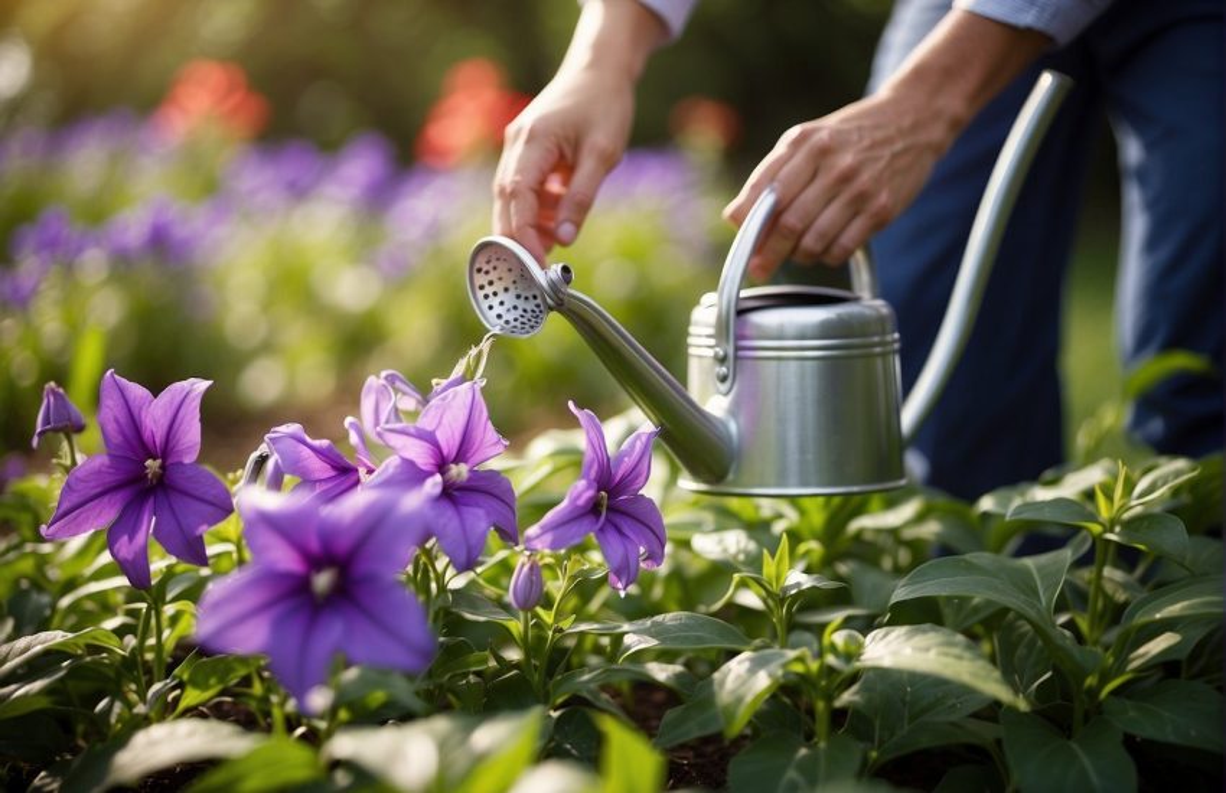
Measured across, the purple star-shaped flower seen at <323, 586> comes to 10.5 centimetres.
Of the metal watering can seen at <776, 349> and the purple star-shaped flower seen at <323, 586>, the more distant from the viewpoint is the metal watering can.
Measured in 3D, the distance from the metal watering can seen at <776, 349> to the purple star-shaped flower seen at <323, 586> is 36.7 centimetres.
